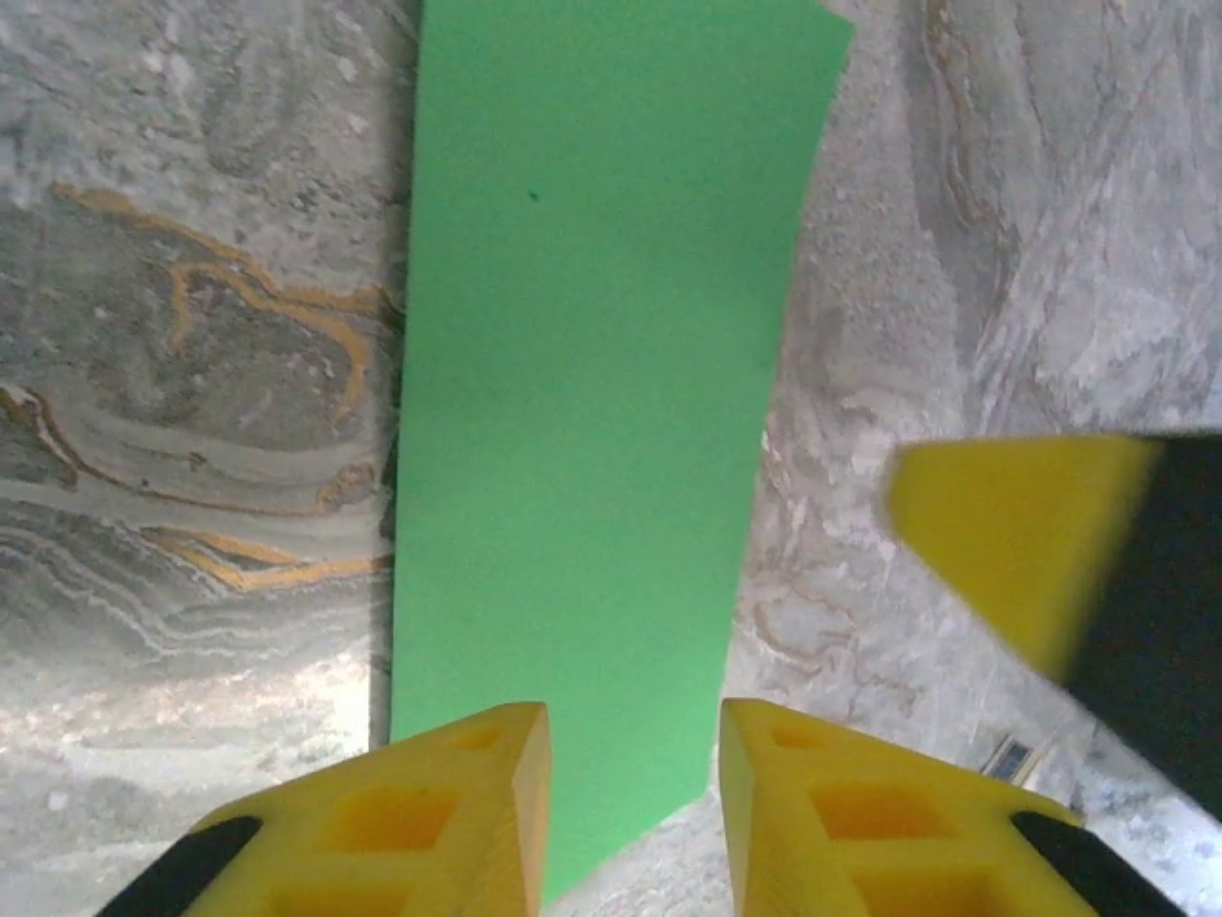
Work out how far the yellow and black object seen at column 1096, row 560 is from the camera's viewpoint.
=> 10 cm
